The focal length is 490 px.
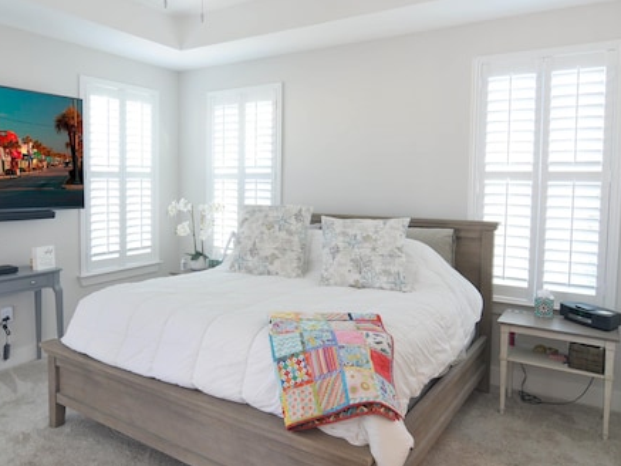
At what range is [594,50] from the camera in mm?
3195

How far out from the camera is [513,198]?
3490 millimetres

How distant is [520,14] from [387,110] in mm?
1085

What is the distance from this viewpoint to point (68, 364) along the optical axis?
8.63 ft

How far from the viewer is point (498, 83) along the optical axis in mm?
3474

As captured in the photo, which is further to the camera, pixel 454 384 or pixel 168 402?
pixel 454 384

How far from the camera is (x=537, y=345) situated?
11.0 ft

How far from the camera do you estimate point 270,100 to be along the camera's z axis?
4.41 metres

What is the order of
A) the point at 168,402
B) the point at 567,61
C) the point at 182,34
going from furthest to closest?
the point at 182,34, the point at 567,61, the point at 168,402

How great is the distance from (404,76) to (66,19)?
252 centimetres

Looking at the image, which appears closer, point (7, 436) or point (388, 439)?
point (388, 439)

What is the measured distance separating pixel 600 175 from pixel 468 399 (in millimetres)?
1662

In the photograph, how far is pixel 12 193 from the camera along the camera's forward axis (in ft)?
11.3

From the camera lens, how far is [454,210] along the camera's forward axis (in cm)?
368

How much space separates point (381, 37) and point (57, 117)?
2640mm

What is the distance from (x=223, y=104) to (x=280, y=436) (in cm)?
351

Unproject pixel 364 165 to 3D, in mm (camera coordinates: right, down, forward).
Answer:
(432, -555, 4025)

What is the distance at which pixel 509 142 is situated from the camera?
346 cm

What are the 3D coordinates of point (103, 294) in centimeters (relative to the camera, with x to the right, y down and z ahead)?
(-118, 35, 270)

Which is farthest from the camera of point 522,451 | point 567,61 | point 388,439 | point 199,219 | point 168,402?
point 199,219

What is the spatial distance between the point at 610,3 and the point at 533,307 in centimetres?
198

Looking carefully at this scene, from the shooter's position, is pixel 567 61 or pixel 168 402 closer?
pixel 168 402

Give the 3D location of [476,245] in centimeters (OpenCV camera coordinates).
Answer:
(114, 8, 352)
